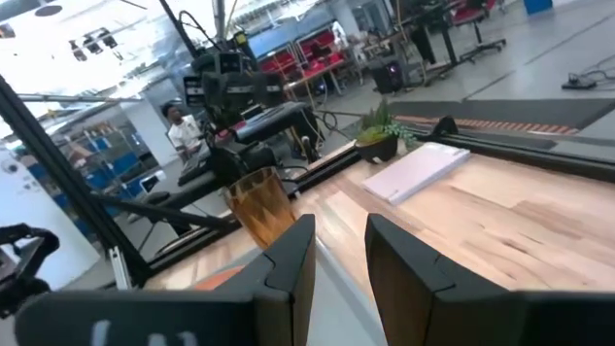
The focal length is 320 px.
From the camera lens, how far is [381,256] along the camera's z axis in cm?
8.6

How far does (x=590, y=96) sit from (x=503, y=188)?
8.524ft

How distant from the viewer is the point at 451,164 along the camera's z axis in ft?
1.858

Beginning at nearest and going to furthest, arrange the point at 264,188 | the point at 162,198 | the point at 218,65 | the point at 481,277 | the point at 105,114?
the point at 481,277 → the point at 264,188 → the point at 218,65 → the point at 162,198 → the point at 105,114

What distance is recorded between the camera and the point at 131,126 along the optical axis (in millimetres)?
4623

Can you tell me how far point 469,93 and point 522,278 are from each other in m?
3.600

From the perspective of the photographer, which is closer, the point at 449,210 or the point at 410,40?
the point at 449,210

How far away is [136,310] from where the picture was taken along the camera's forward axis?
3.5 centimetres

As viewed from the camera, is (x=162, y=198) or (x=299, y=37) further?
(x=299, y=37)

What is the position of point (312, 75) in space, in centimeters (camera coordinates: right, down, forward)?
(7.3, -148.0, 479.0)

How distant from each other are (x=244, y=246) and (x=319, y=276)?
0.866ft

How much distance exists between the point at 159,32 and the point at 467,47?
441.9cm

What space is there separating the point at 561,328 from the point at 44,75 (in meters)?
5.590

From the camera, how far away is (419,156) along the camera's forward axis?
2.118ft

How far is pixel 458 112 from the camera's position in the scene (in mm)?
3115

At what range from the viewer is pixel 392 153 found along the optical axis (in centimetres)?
73.0

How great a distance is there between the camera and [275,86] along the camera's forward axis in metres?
0.628

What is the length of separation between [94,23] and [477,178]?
517.5cm

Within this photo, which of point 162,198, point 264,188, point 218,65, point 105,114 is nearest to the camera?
point 264,188

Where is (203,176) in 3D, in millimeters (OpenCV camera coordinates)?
(-400, 13, 1218)

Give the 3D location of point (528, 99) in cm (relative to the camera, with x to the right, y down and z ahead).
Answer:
(188.7, -62.9, 266.7)

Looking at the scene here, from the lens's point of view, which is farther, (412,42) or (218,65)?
(412,42)

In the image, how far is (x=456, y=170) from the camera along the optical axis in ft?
1.822
